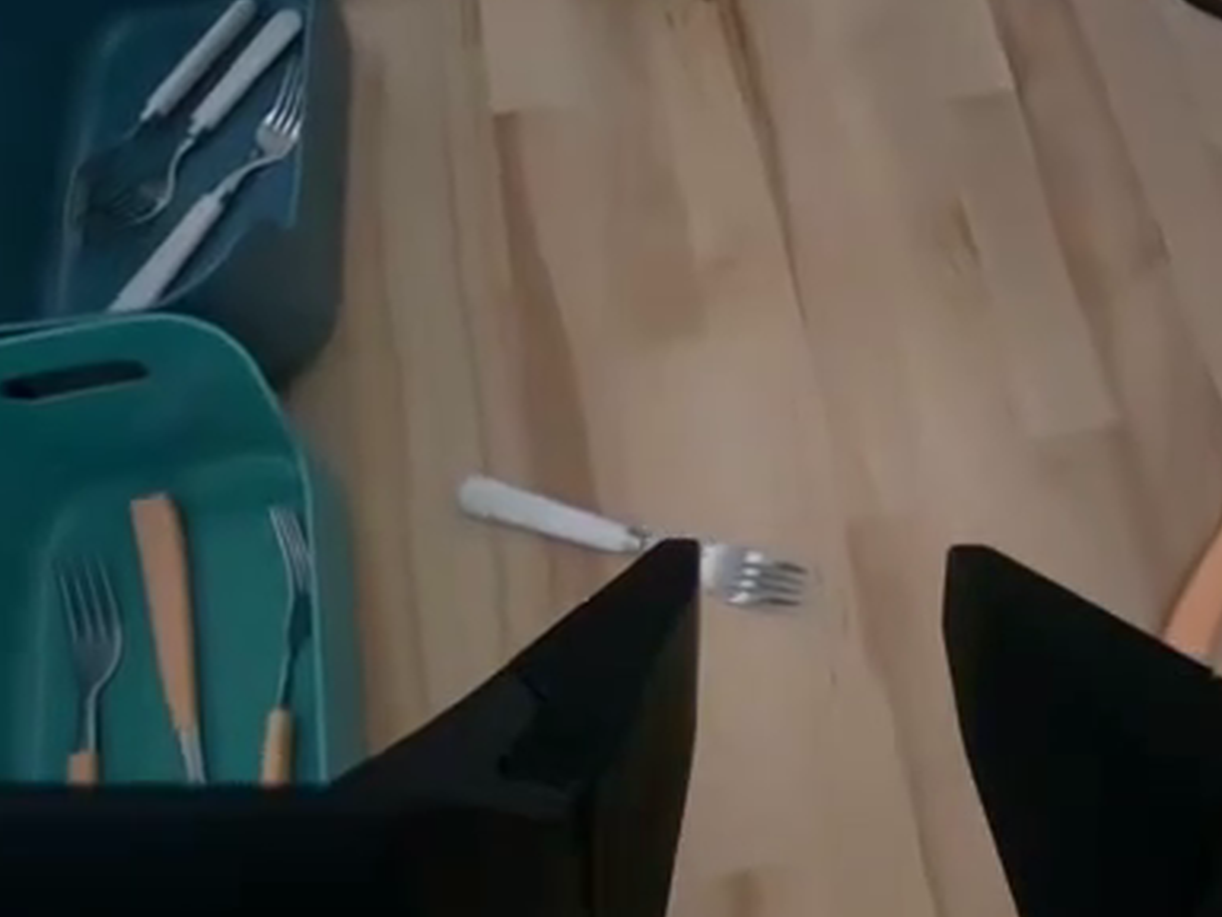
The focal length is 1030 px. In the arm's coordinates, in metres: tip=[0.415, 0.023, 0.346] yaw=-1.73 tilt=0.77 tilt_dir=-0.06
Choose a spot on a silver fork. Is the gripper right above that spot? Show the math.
Silver fork: at (752, 581)
Where the gripper would land: (852, 807)
Offset right in the image: about -0.042 m
Offset up in the image: about 0.097 m
Image right, in the arm's axes = (cos(yaw), sin(yaw)) = (cos(-1.73), sin(-1.73)) = (-0.159, -0.987)
Image up, in the arm's axes = (-sin(yaw), cos(yaw)) = (0.987, -0.159)
Move = offset right * image right + offset up * image up = -0.042 * (-0.159, -0.987) + 0.097 * (0.987, -0.159) = (0.102, 0.026) m
Goal = tip + move = (0.415, 0.023) + (0.102, 0.026) = (0.517, 0.049) m
Length of the move = sqrt(0.102^2 + 0.026^2) = 0.105 m
Lined up (within 0.02 m)? 0.105 >= 0.02, so no
